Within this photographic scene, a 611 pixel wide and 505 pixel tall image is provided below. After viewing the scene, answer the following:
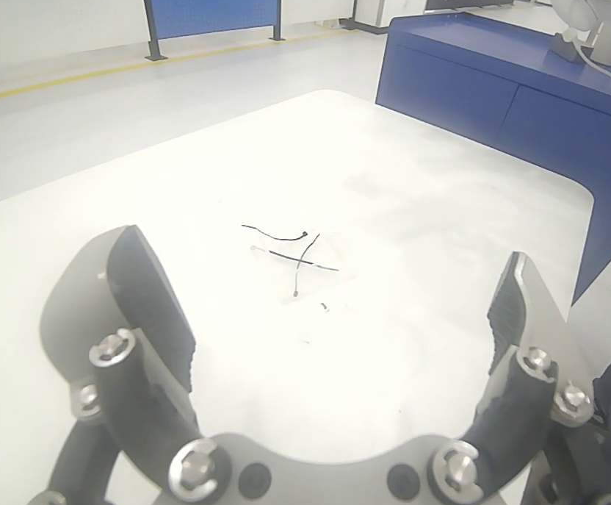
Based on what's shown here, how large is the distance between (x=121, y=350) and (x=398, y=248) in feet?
1.234

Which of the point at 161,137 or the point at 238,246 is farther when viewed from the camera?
the point at 161,137

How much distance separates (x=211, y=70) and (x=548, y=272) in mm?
3065

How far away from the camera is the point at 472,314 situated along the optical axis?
0.356 meters

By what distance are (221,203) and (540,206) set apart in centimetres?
47.4

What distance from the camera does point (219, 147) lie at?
563 mm

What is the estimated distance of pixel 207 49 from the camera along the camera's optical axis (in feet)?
10.661

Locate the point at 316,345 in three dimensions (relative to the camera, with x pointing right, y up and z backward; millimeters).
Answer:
(10, -84, -323)

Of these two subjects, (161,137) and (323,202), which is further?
(161,137)

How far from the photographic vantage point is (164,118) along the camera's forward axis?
7.153 ft

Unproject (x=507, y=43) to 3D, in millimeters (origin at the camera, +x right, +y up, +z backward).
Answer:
(470, 488, -749)

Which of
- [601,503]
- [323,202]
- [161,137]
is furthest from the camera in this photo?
[161,137]

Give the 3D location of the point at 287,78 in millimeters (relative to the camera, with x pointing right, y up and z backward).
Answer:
(-150, 1434, -2840)

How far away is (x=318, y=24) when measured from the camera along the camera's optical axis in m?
4.293

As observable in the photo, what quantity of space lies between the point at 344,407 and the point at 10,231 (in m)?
0.404

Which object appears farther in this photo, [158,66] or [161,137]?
[158,66]

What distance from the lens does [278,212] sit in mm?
459

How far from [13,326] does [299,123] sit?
0.511 metres

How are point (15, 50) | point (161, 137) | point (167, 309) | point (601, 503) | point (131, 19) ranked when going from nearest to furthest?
1. point (601, 503)
2. point (167, 309)
3. point (161, 137)
4. point (15, 50)
5. point (131, 19)

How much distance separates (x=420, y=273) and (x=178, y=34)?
3418 mm

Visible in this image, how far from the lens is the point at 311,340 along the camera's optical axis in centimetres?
32.6

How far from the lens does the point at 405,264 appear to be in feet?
1.320

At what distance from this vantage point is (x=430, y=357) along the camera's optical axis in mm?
320
